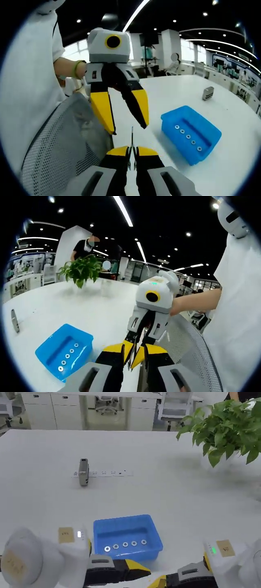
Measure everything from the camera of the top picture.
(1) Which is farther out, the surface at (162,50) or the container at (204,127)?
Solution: surface at (162,50)
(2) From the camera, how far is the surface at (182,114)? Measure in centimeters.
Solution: 26.2
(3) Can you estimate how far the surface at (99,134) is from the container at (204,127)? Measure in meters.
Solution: 0.310
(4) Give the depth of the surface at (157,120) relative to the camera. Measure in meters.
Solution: 0.287
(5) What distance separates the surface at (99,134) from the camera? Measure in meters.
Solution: 0.219
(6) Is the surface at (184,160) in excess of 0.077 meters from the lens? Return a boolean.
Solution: true
